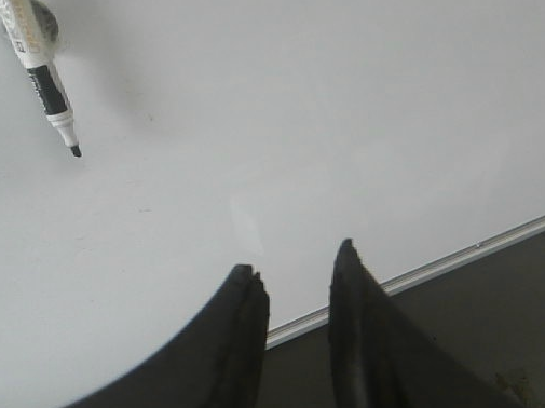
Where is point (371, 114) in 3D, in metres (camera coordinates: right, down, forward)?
(0.076, -0.068, 0.397)

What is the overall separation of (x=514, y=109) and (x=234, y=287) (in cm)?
39.4

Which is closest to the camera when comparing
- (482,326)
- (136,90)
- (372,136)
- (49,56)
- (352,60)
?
(49,56)

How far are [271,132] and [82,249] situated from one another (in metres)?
0.159

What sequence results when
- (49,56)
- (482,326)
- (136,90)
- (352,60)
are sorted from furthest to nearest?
(482,326) → (352,60) → (136,90) → (49,56)

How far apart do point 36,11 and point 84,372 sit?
0.281 m

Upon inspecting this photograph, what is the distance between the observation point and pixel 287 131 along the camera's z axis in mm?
387

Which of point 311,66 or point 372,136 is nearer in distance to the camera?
point 311,66

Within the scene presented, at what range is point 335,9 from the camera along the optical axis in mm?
353

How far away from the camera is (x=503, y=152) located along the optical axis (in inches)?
17.62

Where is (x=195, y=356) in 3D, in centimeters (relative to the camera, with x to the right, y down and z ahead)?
(-1.1, 2.3, 8.2)

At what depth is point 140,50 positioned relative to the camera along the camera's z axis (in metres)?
0.337

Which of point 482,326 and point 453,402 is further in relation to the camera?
point 482,326

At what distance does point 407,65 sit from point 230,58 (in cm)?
13.3

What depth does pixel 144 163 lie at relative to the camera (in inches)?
14.63

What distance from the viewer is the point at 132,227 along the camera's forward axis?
39.1 centimetres

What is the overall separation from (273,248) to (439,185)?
15.2 centimetres

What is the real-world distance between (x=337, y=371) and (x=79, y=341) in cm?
36.5

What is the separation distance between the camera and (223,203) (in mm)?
401

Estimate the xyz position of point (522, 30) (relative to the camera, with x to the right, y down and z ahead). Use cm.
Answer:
(19.3, -13.3, 39.6)

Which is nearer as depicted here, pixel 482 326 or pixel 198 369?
pixel 198 369

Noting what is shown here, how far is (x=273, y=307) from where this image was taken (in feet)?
1.513

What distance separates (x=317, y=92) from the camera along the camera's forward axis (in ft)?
1.240
